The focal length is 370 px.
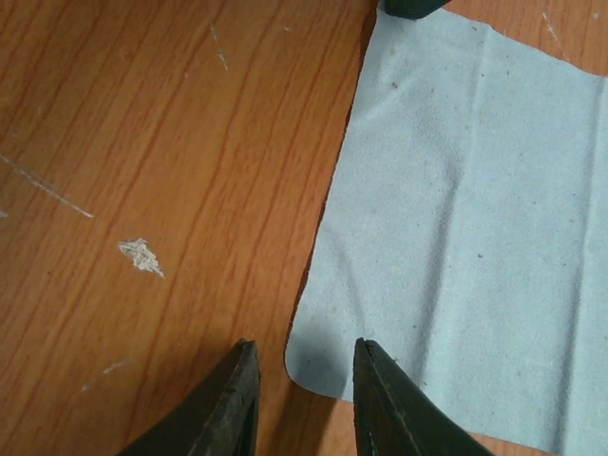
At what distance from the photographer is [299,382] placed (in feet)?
0.33

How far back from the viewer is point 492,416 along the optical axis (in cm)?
10.9

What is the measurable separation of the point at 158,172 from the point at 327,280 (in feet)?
0.18

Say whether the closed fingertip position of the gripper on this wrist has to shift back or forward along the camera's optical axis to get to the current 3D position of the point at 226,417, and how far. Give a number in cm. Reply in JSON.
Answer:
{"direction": "back", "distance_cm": 3.5}

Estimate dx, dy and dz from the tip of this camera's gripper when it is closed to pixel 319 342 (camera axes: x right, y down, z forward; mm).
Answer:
(4, -4, 8)

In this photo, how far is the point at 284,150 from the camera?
0.11 m

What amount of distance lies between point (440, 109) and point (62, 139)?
0.11 m

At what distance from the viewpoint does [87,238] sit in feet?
0.31

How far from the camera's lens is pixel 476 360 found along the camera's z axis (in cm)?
11.1

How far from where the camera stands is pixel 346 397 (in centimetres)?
10.2

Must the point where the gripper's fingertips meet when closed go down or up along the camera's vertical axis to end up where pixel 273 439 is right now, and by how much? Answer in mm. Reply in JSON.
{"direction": "down", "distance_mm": 20}

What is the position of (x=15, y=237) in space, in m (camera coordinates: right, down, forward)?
(-0.071, 0.002, 0.092)

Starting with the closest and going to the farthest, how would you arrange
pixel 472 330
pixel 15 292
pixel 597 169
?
1. pixel 15 292
2. pixel 472 330
3. pixel 597 169

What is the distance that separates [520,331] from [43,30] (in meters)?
0.17

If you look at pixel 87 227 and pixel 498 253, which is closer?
pixel 87 227

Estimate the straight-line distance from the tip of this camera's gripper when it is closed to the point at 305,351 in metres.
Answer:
0.007

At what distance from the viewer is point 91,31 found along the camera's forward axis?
0.342 feet

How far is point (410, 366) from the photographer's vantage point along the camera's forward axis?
0.11 meters

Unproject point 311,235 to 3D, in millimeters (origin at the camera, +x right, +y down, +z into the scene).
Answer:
(3, 2, 107)

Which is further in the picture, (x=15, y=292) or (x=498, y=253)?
(x=498, y=253)

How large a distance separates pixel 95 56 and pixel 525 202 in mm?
141

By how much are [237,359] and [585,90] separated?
0.16m

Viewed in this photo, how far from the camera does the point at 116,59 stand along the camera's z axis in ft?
0.34

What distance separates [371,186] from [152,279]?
68mm

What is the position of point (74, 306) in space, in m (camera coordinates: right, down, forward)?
(-0.056, 0.019, 0.092)

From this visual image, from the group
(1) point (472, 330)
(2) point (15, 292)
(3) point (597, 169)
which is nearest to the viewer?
(2) point (15, 292)

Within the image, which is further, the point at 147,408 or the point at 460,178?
the point at 460,178
